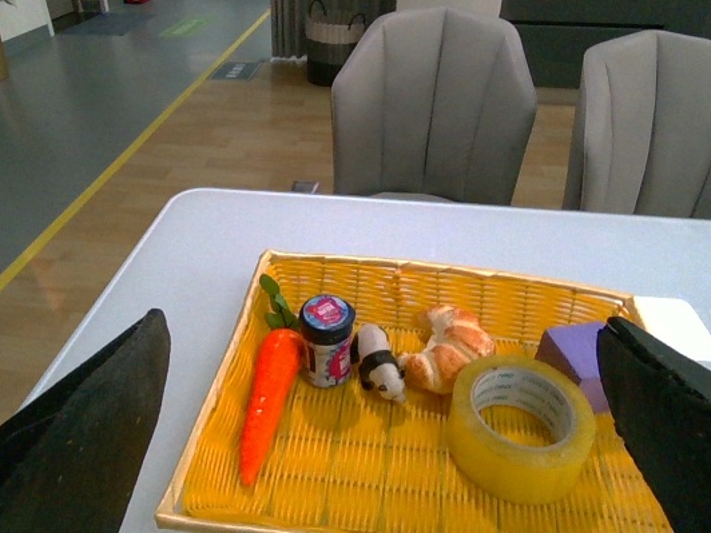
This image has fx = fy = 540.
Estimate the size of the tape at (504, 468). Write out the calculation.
Physical span ~ 11.8 cm
Edge pixels: (502, 499), (536, 361)
Span in pixels = sqrt((536 - 502)**2 + (499 - 361)**2) = 142 px
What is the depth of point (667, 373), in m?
0.081
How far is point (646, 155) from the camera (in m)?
1.014
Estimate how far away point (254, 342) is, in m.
0.498
